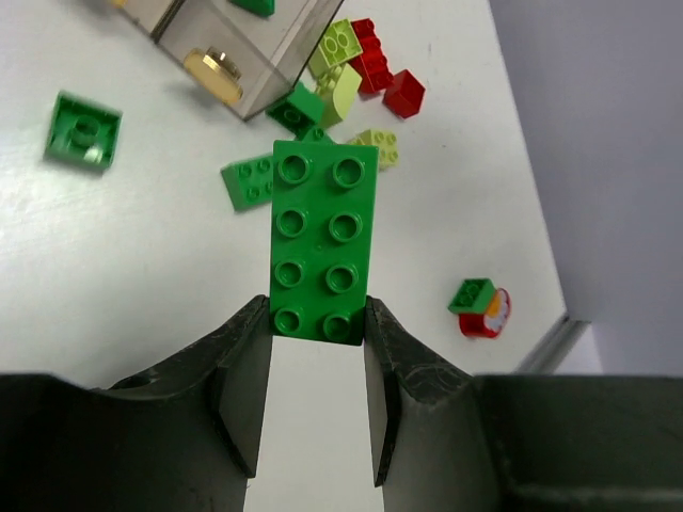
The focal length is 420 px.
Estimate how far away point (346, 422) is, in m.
0.358
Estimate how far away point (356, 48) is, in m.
0.365
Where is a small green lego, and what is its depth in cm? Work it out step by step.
Position in the image: (83, 128)
Edges: (76, 162), (91, 103)
Size in pixels = √((91 − 76)² + (162 − 103)²) = 61 px
Actual size ≈ 3.3 cm
Depth = focal length × actual size ÷ size in pixels = 420 × 3.3 ÷ 61 = 22.7 cm
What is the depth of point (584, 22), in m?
0.538
